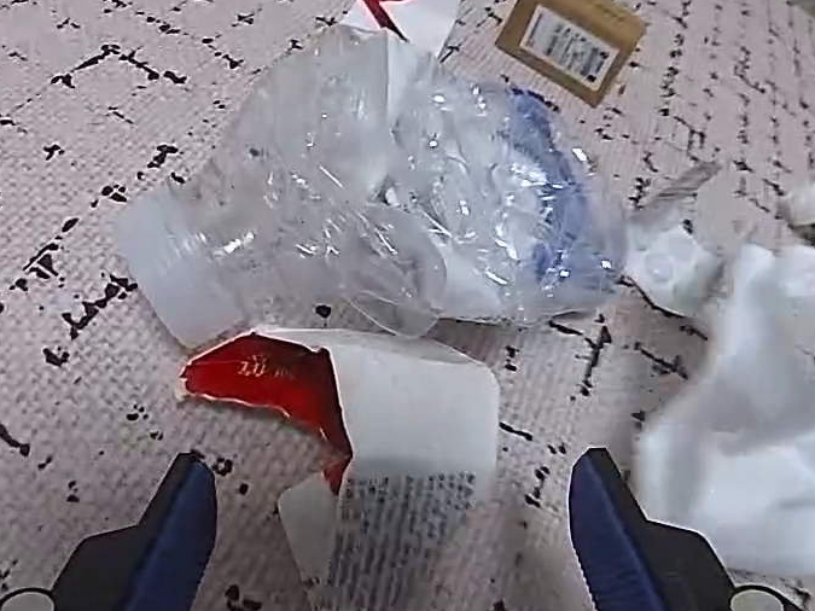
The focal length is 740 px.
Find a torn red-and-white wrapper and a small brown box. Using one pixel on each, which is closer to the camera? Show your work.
Torn red-and-white wrapper: pixel (405, 412), depth ≈ 12.5 cm
Small brown box: pixel (566, 30), depth ≈ 25.2 cm
Comparison: 12.5 < 25.2
Closer: torn red-and-white wrapper
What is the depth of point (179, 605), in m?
0.09
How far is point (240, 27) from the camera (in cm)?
22.8
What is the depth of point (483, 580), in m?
0.14
